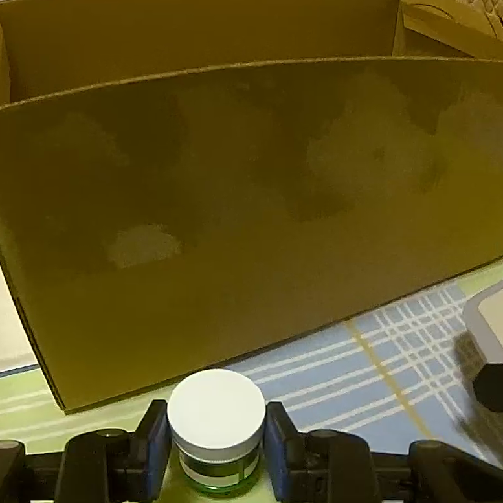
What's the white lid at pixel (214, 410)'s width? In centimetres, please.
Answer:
3 cm.
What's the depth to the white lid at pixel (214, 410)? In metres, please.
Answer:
0.14 m.
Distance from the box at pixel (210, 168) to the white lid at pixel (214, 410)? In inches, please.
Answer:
3 in.
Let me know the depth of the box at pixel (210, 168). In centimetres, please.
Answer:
14 cm.
